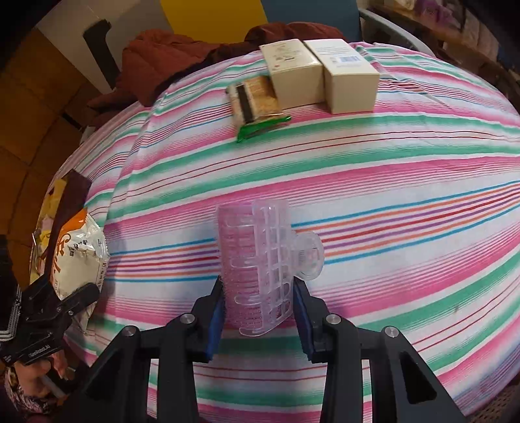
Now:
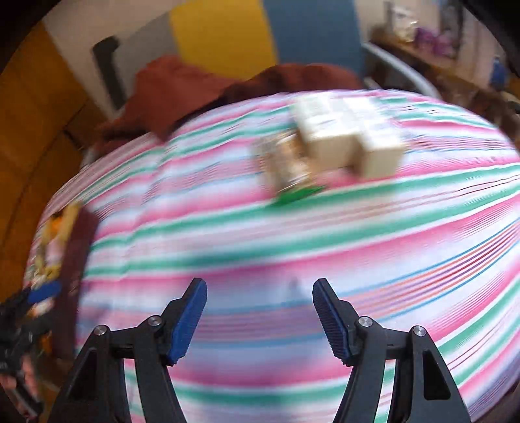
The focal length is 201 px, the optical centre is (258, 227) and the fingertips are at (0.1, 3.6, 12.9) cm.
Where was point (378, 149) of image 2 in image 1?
[346, 75]
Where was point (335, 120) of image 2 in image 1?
[302, 54]
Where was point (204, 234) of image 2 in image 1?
[171, 175]
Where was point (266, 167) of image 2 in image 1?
[234, 109]
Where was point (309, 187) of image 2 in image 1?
[271, 121]
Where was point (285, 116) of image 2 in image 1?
[261, 67]
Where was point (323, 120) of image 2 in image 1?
[290, 56]
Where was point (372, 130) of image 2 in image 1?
[343, 61]
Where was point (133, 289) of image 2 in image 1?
[111, 234]
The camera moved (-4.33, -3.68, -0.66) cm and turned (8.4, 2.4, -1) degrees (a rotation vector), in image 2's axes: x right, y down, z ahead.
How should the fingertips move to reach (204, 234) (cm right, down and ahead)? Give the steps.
Same point in image 1: (171, 175)
Lens distortion: too large to triangulate
Estimated depth ≈ 20.5 cm
Right of the camera ≈ -5.7 cm
Down from the camera ≈ 0.8 cm
From the fingertips = (right, down, depth) − fingertips = (-5.7, 0.8, 20.5) − (0.1, 3.6, 12.9) = (-5.8, -2.8, 7.6) cm
Between the fingers? no
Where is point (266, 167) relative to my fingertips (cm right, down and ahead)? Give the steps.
Same point in image 1: (234, 109)
Lens distortion: too large to triangulate
Estimated depth ≈ 22.1 cm
Right of the camera ≈ 0.9 cm
Down from the camera ≈ -6.8 cm
From the fingertips = (right, down, depth) − fingertips = (0.9, -6.8, 22.1) − (0.1, 3.6, 12.9) = (0.8, -10.4, 9.2) cm
Between the fingers? no
